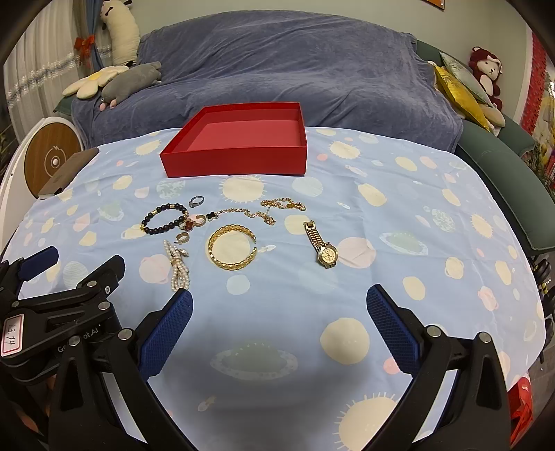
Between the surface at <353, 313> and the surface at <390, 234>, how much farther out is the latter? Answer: roughly 2.6 inches
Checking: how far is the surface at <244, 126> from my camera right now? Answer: roughly 18.2 inches
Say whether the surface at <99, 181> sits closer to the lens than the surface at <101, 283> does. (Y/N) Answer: N
